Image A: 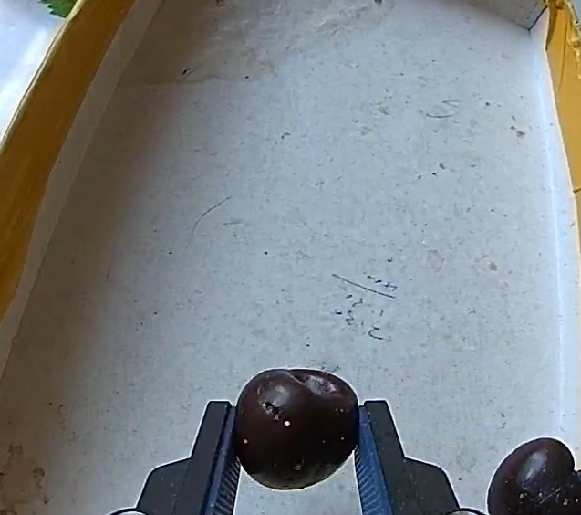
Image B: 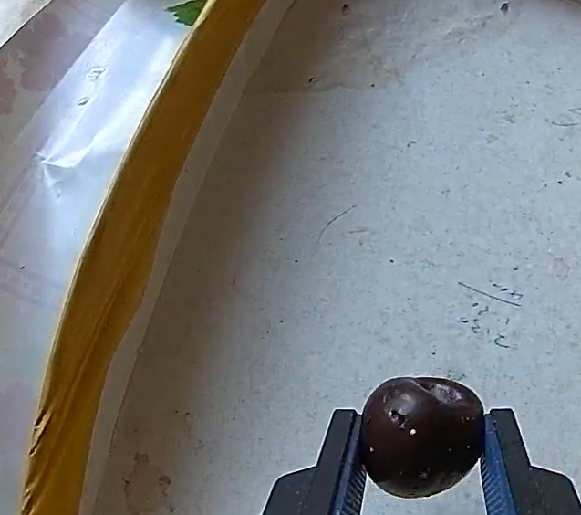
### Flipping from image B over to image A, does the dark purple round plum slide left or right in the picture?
Left

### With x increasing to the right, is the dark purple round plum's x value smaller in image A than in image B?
Yes

